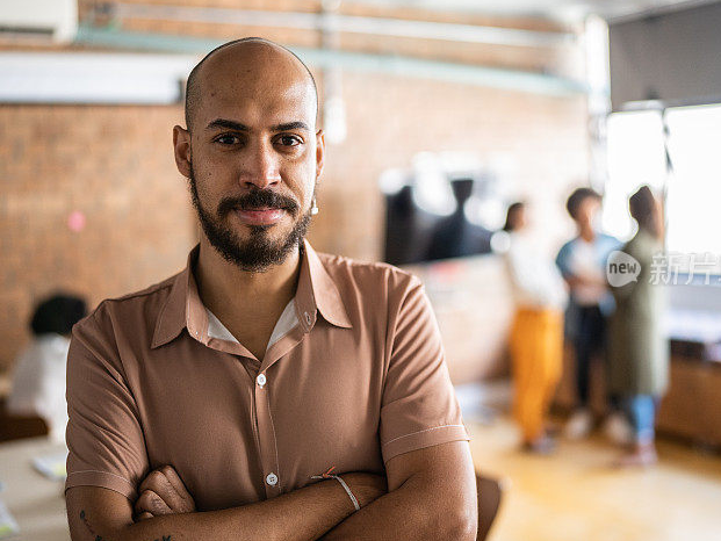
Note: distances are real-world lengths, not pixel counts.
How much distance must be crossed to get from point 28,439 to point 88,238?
1.91 metres

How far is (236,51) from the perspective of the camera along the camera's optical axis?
5.02ft

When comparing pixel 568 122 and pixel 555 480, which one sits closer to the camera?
pixel 555 480

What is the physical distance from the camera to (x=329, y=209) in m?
6.34

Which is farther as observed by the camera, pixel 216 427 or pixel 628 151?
pixel 628 151

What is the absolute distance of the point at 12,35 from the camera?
470cm

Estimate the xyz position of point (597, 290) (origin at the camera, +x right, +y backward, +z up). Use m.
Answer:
(1.61, -5.57, -0.14)

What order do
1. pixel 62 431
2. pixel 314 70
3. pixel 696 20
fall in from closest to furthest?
1. pixel 696 20
2. pixel 62 431
3. pixel 314 70

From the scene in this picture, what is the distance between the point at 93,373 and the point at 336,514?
513mm

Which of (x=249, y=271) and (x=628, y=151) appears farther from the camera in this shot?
(x=628, y=151)

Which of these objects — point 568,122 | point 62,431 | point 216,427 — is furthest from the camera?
point 568,122

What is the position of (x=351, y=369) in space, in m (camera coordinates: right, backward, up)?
(-0.02, -1.58, -0.19)

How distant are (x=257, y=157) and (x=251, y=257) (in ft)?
0.59

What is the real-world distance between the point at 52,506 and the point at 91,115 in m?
3.39

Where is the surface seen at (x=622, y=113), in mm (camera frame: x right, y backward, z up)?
(1025, -3188, 615)

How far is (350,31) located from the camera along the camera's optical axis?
20.9 feet

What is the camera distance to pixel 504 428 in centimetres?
641

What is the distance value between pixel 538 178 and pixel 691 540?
12.5ft

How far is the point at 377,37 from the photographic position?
6.48 meters

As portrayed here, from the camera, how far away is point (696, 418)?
5.57 meters

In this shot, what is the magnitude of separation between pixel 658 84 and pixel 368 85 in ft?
11.9

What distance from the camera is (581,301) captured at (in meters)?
5.76

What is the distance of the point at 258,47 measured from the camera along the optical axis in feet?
5.04
